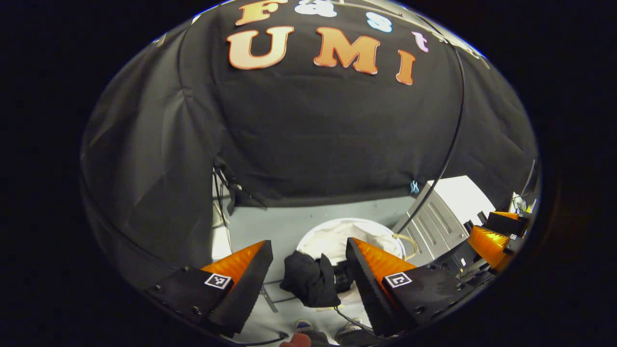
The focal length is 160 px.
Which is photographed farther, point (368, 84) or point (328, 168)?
point (328, 168)

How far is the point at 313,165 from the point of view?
0.958 meters

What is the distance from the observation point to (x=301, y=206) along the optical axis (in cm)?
113.8

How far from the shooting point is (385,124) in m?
0.760

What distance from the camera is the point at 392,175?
3.490ft

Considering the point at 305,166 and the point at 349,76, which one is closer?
the point at 349,76

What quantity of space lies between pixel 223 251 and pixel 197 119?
874mm

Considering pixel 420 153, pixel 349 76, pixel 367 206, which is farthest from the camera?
pixel 367 206

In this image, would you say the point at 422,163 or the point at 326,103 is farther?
the point at 422,163

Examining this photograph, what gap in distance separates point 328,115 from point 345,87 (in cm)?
19.3

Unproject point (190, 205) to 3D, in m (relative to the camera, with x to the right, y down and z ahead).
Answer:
(-0.595, 0.172, 0.600)

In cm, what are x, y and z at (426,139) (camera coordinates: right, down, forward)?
(80.3, -28.2, 79.7)

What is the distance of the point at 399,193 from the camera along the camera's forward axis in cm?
122.9

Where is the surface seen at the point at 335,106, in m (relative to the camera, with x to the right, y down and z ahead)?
(0.136, -0.397, 0.699)

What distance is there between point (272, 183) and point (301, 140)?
0.402m

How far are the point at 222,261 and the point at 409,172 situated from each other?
1.312 metres

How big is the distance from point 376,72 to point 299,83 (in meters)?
0.391

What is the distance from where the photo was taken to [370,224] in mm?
591

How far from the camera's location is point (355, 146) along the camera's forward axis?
87.6 centimetres

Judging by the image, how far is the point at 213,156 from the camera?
30.06 inches

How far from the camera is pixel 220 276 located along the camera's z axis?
2.58 inches

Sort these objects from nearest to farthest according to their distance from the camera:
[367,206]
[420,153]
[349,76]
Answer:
1. [349,76]
2. [420,153]
3. [367,206]

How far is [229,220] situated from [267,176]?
0.470 m
